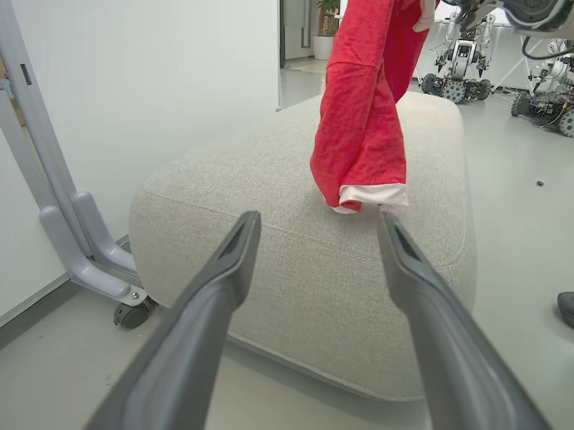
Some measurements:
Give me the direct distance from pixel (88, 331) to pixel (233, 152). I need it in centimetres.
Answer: approx 52.4 centimetres
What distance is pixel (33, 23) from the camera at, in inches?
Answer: It's about 21.4 inches away.
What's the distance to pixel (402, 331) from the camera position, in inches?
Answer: Pixel (402, 331) sits about 13.8 inches away.
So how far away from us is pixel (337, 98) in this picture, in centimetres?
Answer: The depth is 30.5 centimetres.
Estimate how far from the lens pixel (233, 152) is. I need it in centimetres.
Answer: Roughly 56.5 centimetres from the viewpoint.
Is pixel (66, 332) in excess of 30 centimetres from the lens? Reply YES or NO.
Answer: YES.
